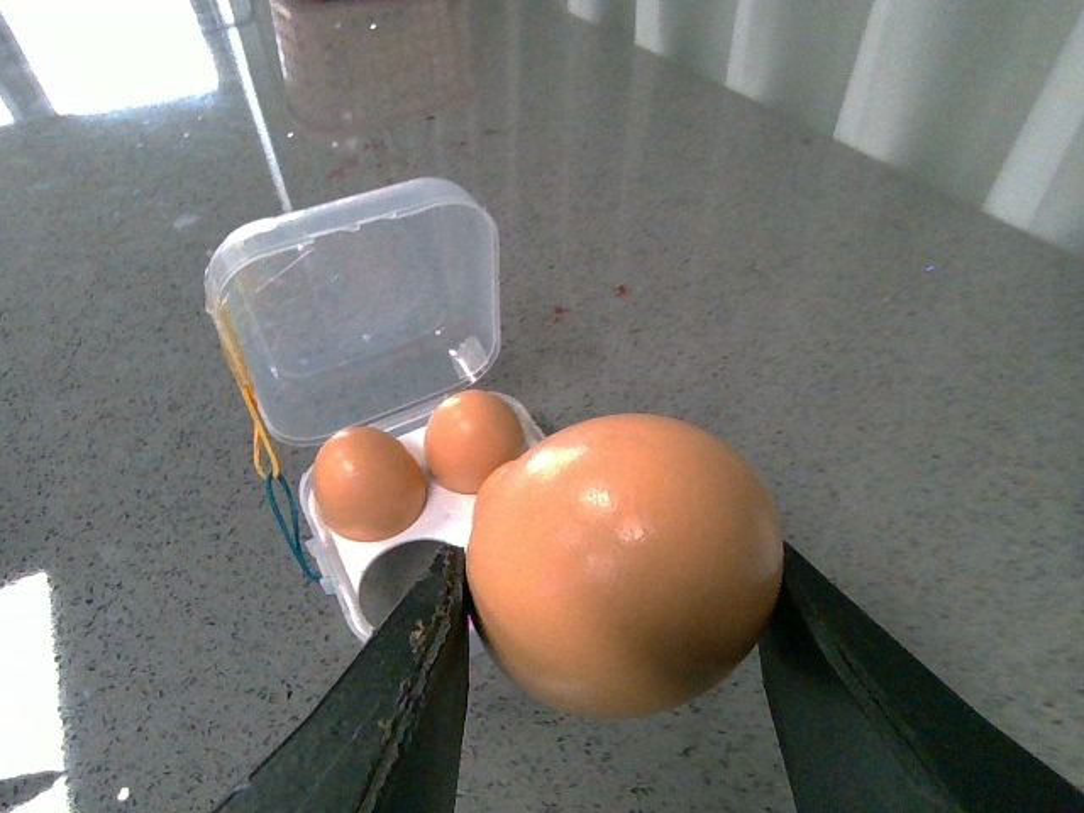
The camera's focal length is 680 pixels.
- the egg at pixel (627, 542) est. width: 4 cm
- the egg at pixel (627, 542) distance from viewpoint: 8 cm
